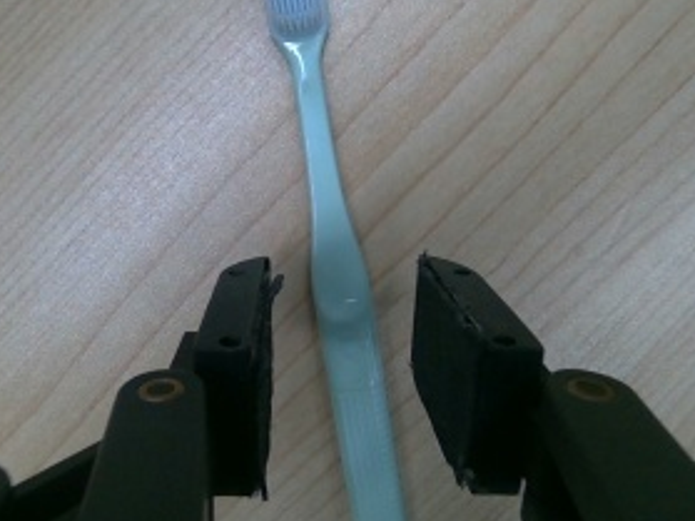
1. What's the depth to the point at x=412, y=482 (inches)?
5.2 inches
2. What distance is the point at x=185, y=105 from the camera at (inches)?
4.5 inches
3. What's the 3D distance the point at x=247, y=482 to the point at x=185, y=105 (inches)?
3.1 inches
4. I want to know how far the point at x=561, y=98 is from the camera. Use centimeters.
11.9 centimeters
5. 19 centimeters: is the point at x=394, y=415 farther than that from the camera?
No
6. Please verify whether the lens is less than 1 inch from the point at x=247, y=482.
No
